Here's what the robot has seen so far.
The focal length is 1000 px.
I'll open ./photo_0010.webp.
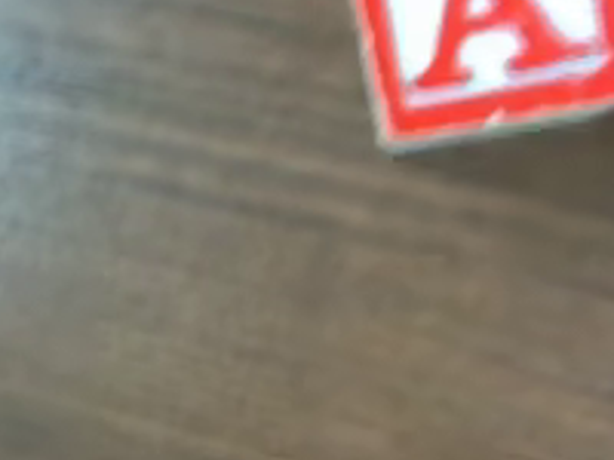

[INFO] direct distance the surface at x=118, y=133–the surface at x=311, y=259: 37 millimetres
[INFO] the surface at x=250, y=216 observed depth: 158 millimetres
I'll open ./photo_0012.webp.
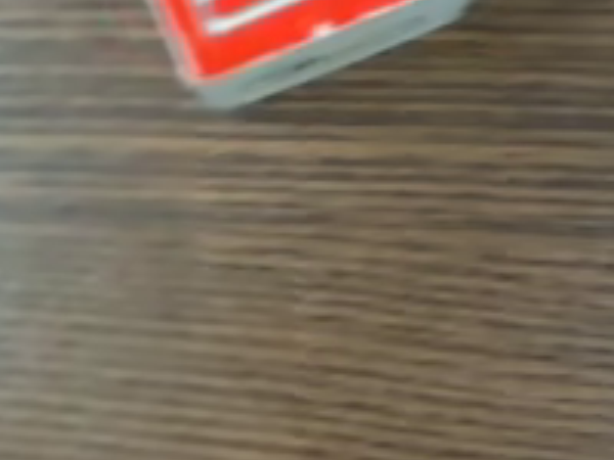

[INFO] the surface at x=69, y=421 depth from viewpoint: 125 millimetres
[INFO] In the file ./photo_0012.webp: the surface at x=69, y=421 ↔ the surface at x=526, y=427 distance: 55 millimetres
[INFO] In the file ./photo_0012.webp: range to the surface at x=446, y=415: 125 millimetres
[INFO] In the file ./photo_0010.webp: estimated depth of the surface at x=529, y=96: 124 millimetres
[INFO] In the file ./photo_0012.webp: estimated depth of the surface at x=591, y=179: 123 millimetres
